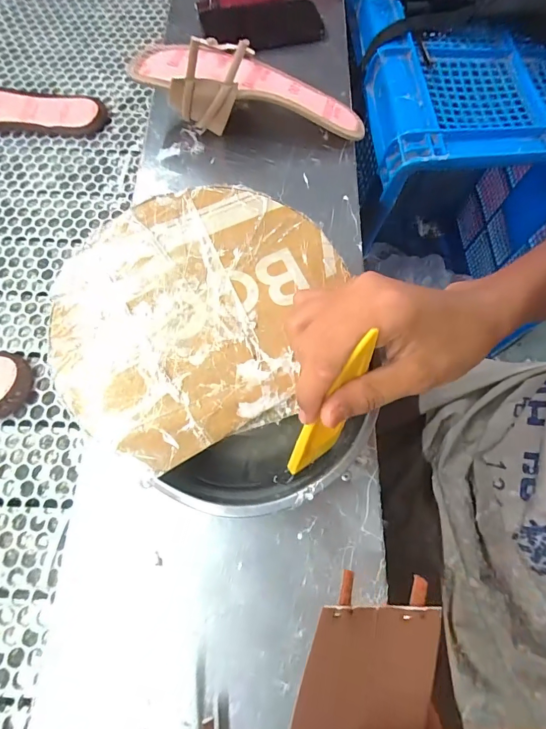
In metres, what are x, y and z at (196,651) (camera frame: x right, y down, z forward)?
(-0.054, 0.203, 0.296)

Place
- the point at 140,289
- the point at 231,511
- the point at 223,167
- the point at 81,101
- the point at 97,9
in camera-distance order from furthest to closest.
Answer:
the point at 97,9, the point at 81,101, the point at 223,167, the point at 140,289, the point at 231,511

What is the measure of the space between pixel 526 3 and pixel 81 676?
87.6 centimetres

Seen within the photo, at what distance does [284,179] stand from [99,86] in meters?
0.30

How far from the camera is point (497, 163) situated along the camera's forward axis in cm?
44.5

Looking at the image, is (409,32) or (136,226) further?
(409,32)

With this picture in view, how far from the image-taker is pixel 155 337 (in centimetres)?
28.8

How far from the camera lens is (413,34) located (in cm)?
49.2

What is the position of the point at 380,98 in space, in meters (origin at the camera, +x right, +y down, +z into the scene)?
(0.138, -0.342, 0.480)

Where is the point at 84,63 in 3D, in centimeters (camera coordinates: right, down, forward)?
(-25.1, -40.0, 50.1)

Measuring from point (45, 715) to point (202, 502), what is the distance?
196 millimetres

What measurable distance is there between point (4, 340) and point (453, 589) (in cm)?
52.0

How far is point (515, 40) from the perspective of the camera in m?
0.50

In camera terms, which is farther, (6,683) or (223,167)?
(223,167)

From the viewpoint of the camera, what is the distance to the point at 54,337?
0.29m

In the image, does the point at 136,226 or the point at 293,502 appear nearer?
the point at 293,502

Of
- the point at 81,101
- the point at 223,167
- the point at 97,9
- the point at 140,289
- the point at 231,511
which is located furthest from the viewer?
the point at 97,9

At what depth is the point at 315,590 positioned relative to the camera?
303mm

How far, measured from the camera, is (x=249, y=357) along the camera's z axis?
28.3cm

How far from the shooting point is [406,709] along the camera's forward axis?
19.2 cm

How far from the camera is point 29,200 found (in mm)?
436

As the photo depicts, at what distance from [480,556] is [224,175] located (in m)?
0.47

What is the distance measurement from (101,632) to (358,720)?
0.21 meters
